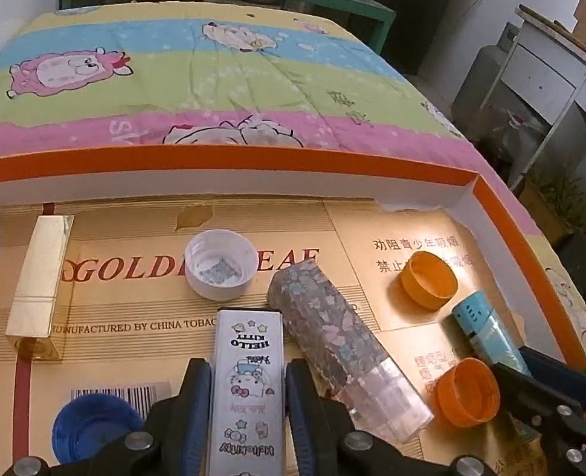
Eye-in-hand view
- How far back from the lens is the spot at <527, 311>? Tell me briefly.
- Its depth is about 7.5 inches.
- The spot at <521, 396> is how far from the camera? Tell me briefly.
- Somewhere near 5.1 inches.
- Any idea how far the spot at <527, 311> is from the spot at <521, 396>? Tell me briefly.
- Roughly 3.1 inches in a straight line.
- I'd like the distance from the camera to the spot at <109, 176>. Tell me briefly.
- Depth: 6.2 inches.
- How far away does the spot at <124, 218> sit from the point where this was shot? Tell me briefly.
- Roughly 6.4 inches.
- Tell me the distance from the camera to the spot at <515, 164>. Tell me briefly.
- The camera is 49.6 inches from the spot at <515, 164>.
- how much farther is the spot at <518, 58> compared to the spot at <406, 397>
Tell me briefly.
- Roughly 37.5 inches.
